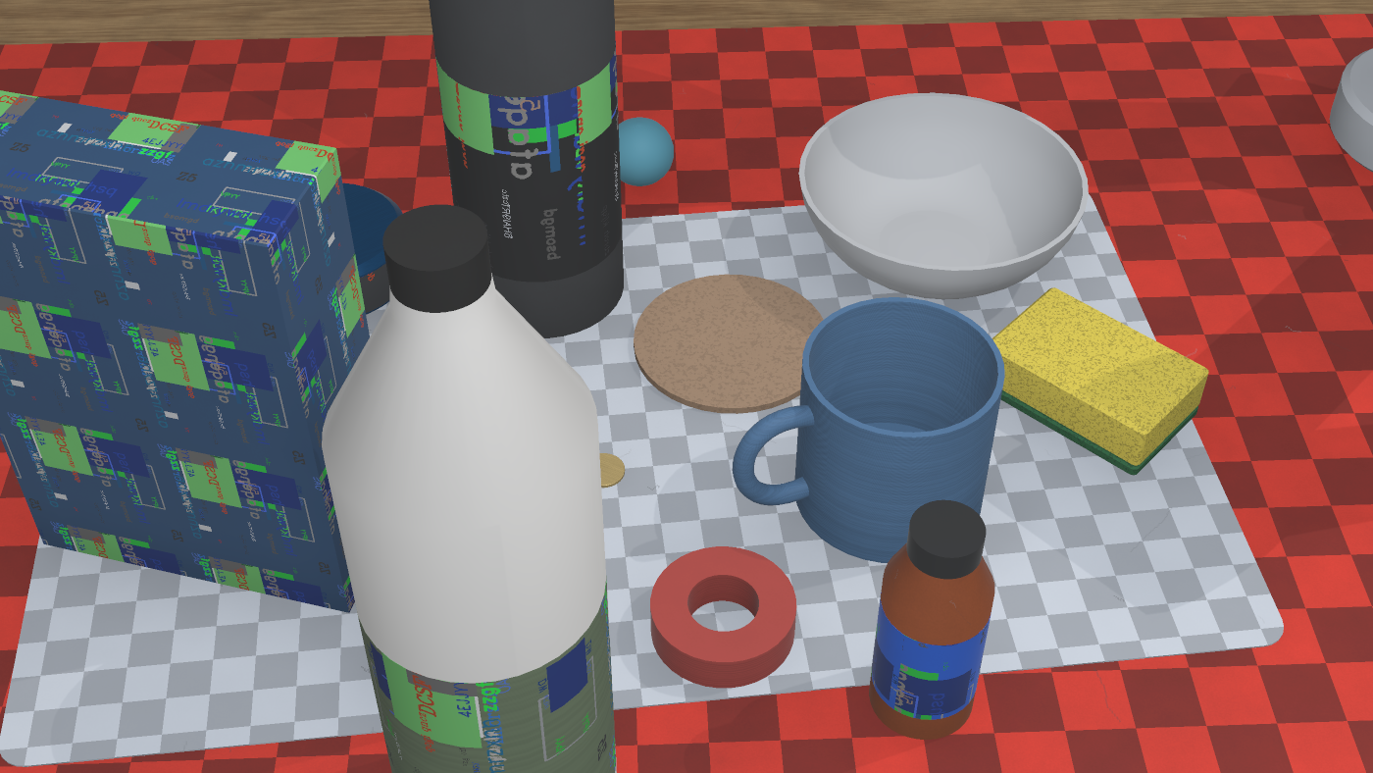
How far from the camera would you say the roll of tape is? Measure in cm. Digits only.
75.4

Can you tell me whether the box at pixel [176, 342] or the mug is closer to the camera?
box

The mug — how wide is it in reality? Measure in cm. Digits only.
10.0

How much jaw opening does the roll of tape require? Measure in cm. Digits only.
6.4

